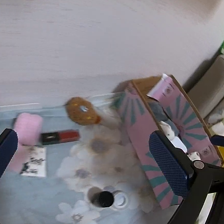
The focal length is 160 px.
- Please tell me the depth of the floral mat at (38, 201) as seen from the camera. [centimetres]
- 24.2 centimetres
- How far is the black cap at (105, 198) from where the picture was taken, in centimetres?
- 27.8 centimetres
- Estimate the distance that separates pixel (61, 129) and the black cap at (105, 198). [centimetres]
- 18.2 centimetres
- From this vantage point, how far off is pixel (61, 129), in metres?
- 0.349 metres
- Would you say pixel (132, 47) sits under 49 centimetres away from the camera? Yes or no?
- yes
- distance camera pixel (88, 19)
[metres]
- 0.208 metres
